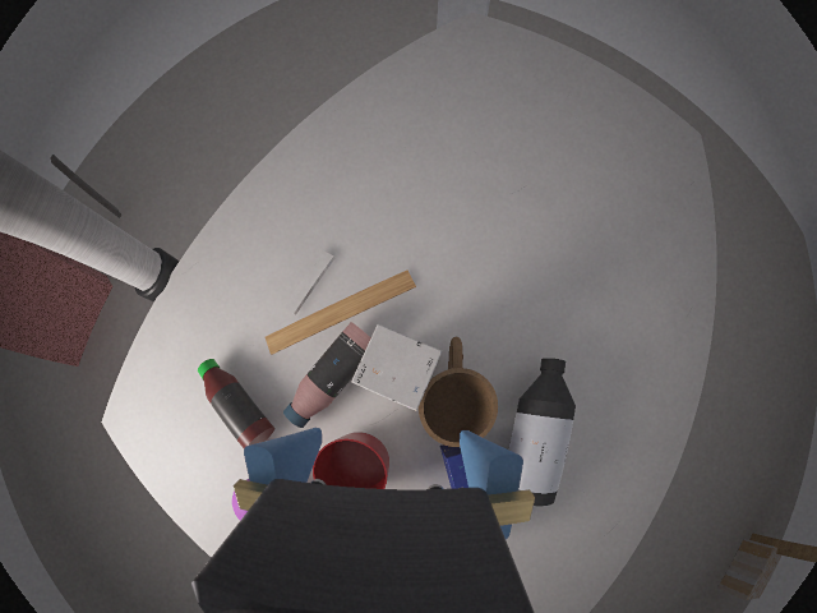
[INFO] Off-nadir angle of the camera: 16°
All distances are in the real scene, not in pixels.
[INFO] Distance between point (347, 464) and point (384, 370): 18.7 centimetres
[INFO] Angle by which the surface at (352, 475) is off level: 0°
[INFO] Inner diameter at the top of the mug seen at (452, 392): 6.8 centimetres
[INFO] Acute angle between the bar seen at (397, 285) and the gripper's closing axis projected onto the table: 26°
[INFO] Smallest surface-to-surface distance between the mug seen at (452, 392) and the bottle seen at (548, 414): 3.5 centimetres
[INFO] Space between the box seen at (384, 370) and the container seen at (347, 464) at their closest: 5.5 centimetres
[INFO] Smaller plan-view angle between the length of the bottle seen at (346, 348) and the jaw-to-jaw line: 51°
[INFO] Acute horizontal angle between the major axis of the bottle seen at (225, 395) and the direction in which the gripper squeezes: 43°
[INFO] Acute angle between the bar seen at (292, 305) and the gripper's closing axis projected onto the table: 59°
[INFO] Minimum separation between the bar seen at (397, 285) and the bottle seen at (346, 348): 1.6 centimetres
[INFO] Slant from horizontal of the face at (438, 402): 0°
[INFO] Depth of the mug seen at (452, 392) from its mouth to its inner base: 6.6 centimetres
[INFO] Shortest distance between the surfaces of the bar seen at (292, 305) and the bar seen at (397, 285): 1.0 centimetres
